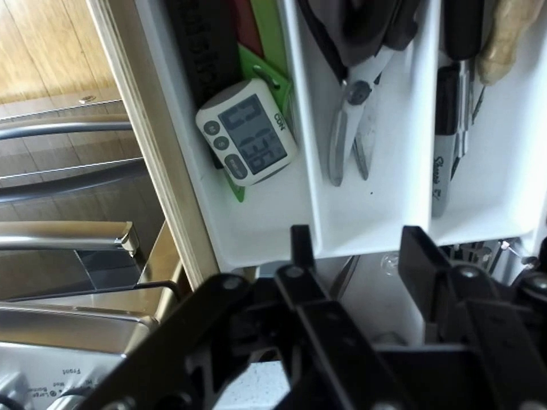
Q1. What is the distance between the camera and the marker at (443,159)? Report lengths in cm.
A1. Depth: 35.1 cm.

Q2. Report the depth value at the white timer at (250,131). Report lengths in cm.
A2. The camera is 33.9 cm from the white timer at (250,131).

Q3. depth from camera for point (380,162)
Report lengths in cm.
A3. Roughly 36.8 cm from the viewpoint.

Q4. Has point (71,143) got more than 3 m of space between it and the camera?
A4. no

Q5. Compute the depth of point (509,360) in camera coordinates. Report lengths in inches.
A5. 3.2 in or so.

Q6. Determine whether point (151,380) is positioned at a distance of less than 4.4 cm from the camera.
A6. no

